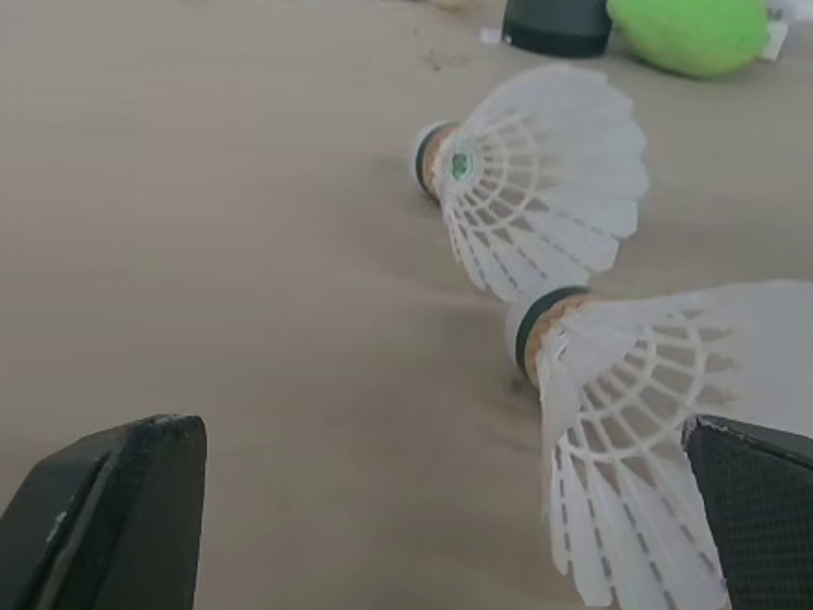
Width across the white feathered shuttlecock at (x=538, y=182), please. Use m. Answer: 0.058
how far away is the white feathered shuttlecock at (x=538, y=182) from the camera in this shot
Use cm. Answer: 20.4
